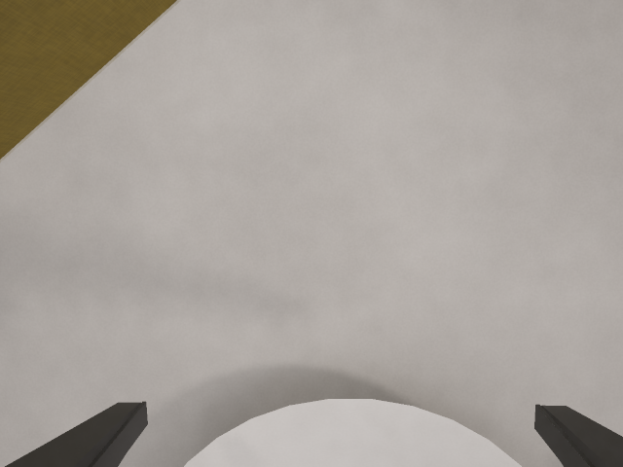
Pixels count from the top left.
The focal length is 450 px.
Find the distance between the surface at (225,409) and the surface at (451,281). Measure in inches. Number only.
3.9
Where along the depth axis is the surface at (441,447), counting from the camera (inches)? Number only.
6.0
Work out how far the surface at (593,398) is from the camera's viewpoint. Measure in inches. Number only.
6.4
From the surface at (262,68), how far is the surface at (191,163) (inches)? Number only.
1.7
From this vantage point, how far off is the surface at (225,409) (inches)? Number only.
6.7
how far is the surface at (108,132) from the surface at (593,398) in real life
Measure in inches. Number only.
8.0
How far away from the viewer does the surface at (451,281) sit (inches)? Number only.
6.4
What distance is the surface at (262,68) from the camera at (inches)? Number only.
6.2
